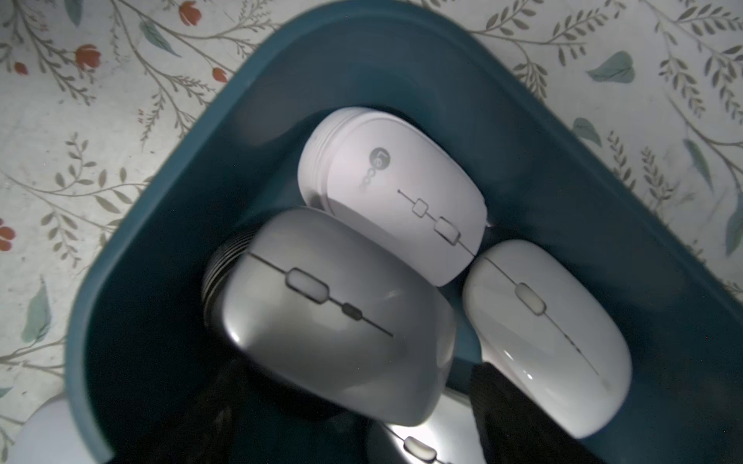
1. how far forward must the claw go to be level with the smooth white mouse at [553, 342]
(a) 2.9cm (b) 5.9cm
a
2. How far are the tips of the gripper jaws from the grey mouse at [326, 310]?
(a) 4.0cm (b) 2.7cm
b
3. Distance from the end of the fingers to the dark teal storage box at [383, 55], please.
(a) 2.3cm (b) 5.0cm (c) 23.4cm (d) 10.8cm
d
4. Is the smooth white mouse at [553, 342] to the gripper's left or to its right?
(a) right (b) left
a
